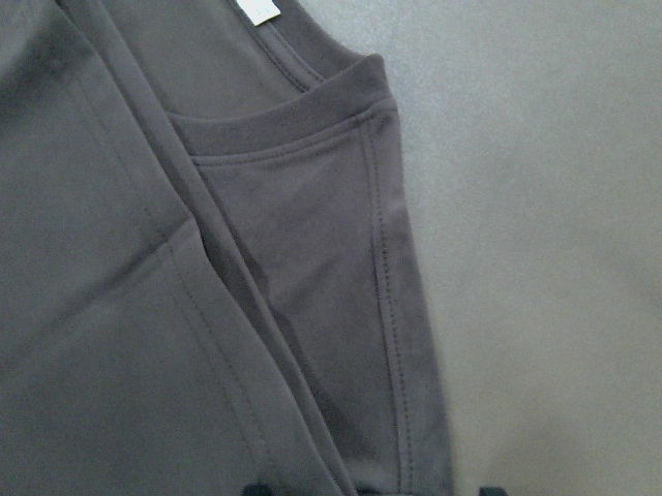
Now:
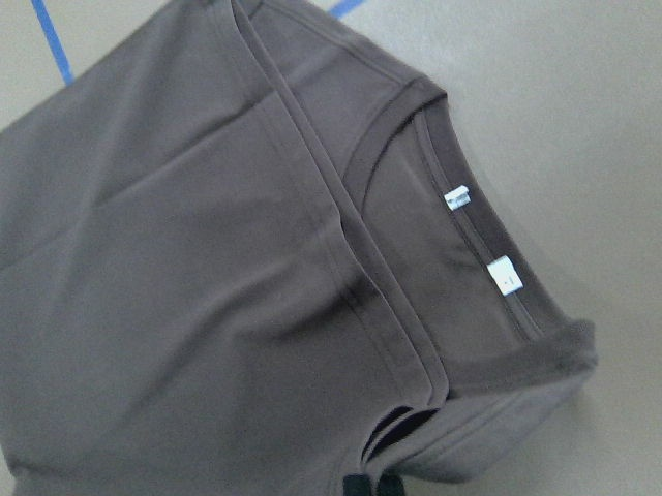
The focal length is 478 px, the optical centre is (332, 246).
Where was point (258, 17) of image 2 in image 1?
out of view
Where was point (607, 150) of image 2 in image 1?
out of view
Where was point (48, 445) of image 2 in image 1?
out of view
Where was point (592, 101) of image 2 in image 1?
out of view
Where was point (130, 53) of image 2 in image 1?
out of view
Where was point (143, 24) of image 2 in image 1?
out of view
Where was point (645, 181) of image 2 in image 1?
out of view
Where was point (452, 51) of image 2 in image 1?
out of view
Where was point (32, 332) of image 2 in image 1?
out of view
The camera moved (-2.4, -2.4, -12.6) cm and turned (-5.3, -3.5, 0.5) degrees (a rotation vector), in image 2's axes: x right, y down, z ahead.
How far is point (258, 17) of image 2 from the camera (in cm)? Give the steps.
Match in image 1: out of view, so can't triangulate
Estimated depth ≈ 34.1 cm
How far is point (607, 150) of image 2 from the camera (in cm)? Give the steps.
Match in image 1: out of view, so can't triangulate
Estimated depth ≈ 27.2 cm
